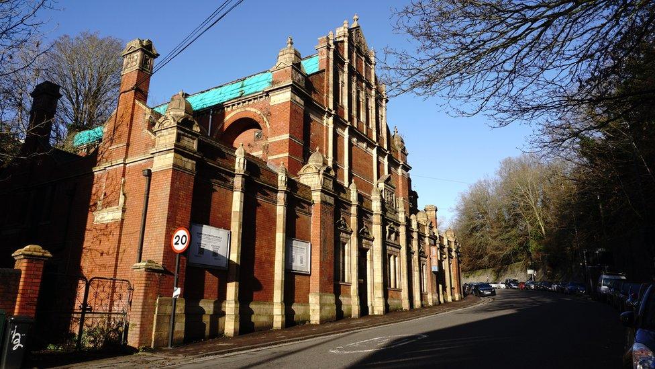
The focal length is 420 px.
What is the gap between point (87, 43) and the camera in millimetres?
32812

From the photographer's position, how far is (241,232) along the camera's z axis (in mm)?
15547

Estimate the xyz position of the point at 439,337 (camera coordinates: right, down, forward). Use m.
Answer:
(3.05, 4.15, 11.31)

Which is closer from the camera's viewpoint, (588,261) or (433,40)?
(433,40)

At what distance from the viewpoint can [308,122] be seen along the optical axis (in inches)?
987

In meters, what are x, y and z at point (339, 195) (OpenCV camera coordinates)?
(0.62, 0.60, 21.92)

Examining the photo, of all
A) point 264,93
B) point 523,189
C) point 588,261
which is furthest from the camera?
point 523,189

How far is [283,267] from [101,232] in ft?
22.6

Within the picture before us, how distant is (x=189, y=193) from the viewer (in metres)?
13.6

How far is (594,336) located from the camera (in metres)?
11.1

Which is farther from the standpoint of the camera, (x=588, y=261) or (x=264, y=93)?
(x=588, y=261)

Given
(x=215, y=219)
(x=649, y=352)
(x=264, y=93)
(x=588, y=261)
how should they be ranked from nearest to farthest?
1. (x=649, y=352)
2. (x=215, y=219)
3. (x=264, y=93)
4. (x=588, y=261)

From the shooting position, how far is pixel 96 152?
1648 centimetres

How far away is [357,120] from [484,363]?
79.8 ft

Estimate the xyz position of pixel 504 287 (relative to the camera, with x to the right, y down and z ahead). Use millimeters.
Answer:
(27510, 15973, 64875)

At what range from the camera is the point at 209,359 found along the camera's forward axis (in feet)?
32.3

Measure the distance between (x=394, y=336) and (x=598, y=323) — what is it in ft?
24.7

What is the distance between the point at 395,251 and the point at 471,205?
151 feet

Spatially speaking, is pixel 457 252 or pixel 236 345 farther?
pixel 457 252

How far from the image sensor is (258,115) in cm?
2472

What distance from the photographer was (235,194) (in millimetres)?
15562

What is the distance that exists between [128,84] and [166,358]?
1139 centimetres

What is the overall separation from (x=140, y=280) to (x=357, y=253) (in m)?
13.0
